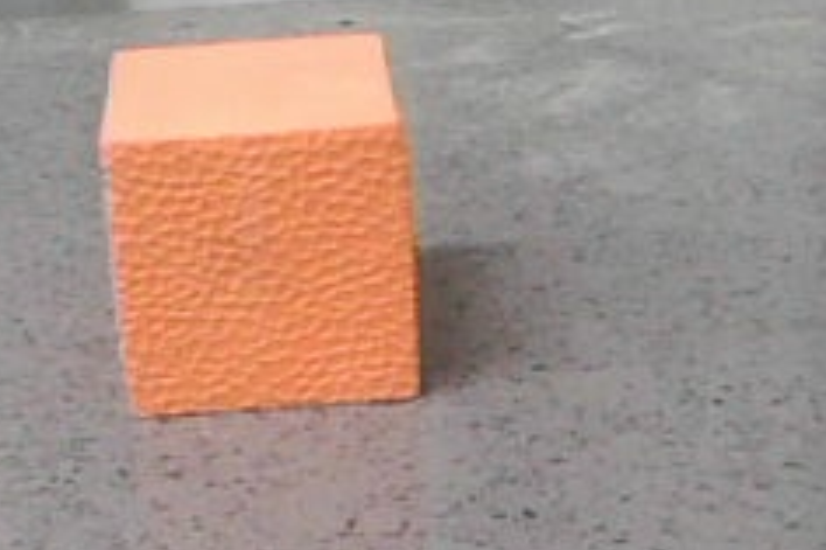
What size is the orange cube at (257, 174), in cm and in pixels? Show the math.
Real size ≈ 7.9 cm
Opposite edges: (249, 43), (273, 403)
Size in the image = √((273 - 249)² + (403 - 43)²) = 361 px
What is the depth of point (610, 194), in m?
0.45
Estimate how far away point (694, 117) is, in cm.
49.9
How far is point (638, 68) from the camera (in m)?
0.54
